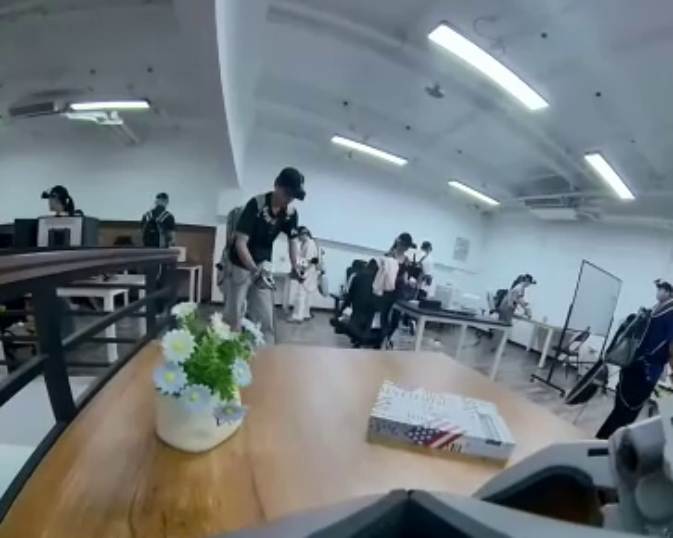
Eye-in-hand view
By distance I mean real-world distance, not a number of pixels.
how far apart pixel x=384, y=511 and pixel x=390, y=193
583 centimeters.
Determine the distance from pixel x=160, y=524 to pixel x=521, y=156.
538 centimeters.
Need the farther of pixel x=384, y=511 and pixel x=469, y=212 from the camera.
Pixel x=469, y=212.
